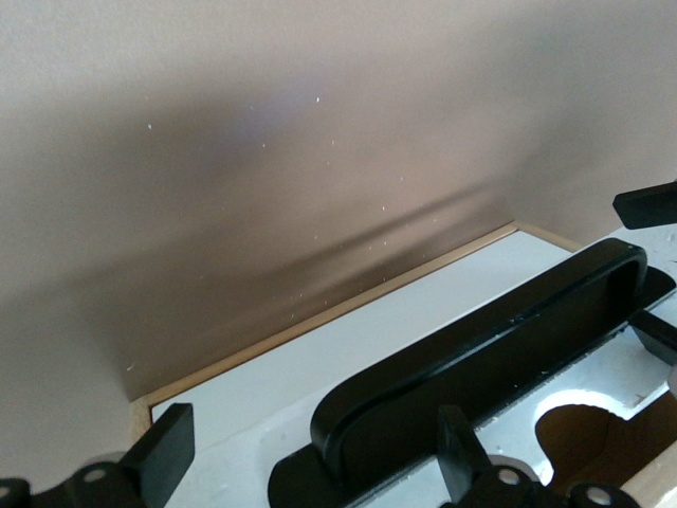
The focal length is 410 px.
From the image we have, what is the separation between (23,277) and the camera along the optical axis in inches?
8.28

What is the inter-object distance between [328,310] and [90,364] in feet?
0.53

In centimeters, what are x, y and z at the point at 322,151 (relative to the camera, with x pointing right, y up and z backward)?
(-1.3, 6.8, -26.0)

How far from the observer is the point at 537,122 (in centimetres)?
34.1

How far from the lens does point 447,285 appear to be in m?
0.33

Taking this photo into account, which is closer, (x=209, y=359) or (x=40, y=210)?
(x=40, y=210)

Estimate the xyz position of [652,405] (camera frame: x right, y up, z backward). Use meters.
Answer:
(0.152, -0.072, -0.199)

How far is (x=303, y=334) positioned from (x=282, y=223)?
0.09 meters

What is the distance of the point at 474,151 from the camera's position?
0.32 meters

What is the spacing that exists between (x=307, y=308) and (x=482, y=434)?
163mm

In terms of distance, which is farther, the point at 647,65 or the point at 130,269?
the point at 647,65

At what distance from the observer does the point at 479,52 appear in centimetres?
28.6

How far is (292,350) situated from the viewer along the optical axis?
0.962ft

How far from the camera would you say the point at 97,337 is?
0.792 ft

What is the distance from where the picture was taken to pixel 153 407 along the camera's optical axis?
0.875 ft

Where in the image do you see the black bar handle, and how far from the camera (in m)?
(476, 350), 0.159 m

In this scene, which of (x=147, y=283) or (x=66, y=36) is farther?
(x=147, y=283)

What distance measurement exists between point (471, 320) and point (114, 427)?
24.4 cm
